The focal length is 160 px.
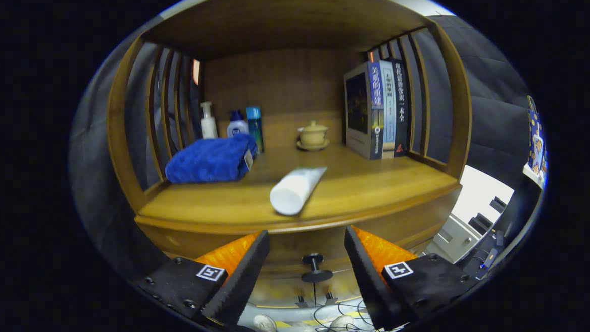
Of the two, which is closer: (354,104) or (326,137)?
(354,104)

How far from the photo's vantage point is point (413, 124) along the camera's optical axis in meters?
0.29

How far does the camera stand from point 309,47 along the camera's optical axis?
0.39 meters

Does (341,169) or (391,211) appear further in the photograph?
(341,169)

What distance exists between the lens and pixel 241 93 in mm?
441

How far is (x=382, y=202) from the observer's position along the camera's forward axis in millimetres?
182

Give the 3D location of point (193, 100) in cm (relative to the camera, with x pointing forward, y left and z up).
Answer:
(37.1, 29.5, 21.5)

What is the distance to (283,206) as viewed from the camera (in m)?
0.17

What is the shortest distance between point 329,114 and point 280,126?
16.3 cm

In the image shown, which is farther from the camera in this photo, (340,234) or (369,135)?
(369,135)

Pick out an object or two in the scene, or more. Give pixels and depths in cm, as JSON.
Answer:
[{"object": "countertop", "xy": [222, 205], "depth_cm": 20.5}]

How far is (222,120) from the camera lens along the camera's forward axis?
1.532 feet

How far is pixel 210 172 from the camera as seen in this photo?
26.1 cm

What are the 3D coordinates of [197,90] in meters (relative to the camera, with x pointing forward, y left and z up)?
(0.383, 0.301, 0.259)

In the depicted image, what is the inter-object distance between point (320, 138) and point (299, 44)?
1.156 feet

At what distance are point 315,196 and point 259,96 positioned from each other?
0.40m

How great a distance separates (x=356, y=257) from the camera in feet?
0.31

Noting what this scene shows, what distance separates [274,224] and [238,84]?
472 millimetres
